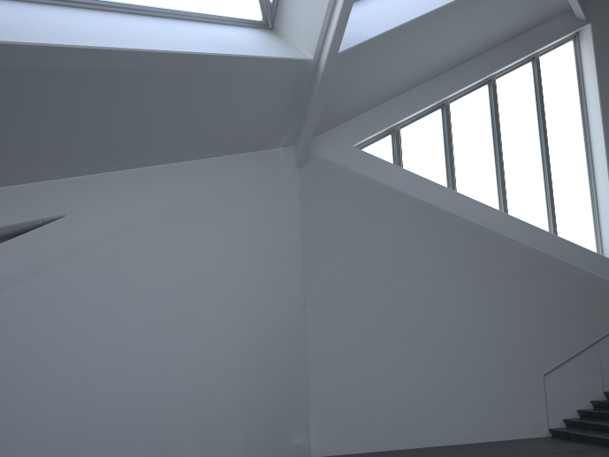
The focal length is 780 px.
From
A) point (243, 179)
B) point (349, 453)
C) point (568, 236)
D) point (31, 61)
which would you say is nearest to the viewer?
point (31, 61)

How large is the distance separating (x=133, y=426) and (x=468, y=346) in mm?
7835

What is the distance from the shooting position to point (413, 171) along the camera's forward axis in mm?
17087

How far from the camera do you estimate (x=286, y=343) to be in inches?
563

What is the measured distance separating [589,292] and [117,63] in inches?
468

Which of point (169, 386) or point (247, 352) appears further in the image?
point (247, 352)

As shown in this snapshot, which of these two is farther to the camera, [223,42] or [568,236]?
[568,236]

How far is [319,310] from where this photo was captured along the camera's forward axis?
596 inches

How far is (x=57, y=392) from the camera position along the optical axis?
954cm

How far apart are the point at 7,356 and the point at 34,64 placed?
10.7 feet

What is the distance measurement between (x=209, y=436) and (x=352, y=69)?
7244 mm

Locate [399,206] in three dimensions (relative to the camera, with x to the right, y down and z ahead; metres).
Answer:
(1.97, -0.46, 16.12)

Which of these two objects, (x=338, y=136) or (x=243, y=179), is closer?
(x=243, y=179)

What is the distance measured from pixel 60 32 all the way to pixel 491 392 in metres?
11.0

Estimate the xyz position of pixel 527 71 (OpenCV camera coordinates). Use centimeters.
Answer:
(533, -377, 1859)

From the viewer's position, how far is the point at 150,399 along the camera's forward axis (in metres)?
10.9

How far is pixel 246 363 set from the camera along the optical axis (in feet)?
42.9

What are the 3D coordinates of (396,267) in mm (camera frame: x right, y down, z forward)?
(1867, 790, 15832)

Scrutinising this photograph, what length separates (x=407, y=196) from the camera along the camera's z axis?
16235 millimetres

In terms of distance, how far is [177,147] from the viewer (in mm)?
12134

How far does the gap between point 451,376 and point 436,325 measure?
1055 millimetres

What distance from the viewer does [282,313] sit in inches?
563

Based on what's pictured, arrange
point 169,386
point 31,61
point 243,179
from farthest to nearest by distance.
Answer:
point 243,179 → point 169,386 → point 31,61
